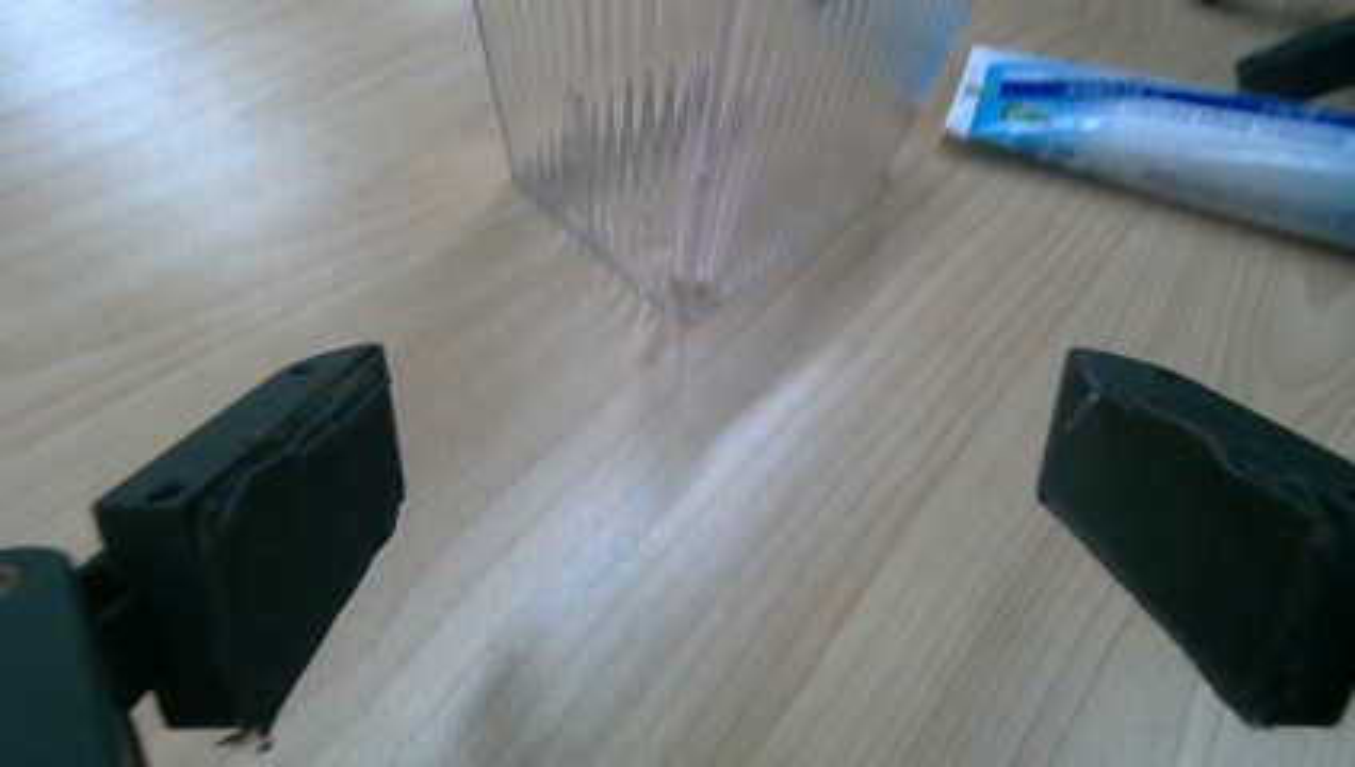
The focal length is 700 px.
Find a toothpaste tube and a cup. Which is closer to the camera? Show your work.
Toothpaste tube: at (1152, 135), depth ≈ 21.8 cm
Cup: at (704, 129), depth ≈ 13.3 cm
Depths: 13.3 < 21.8
Closer: cup
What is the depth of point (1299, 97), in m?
0.25
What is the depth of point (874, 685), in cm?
14.5
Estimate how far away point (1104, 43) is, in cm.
28.6
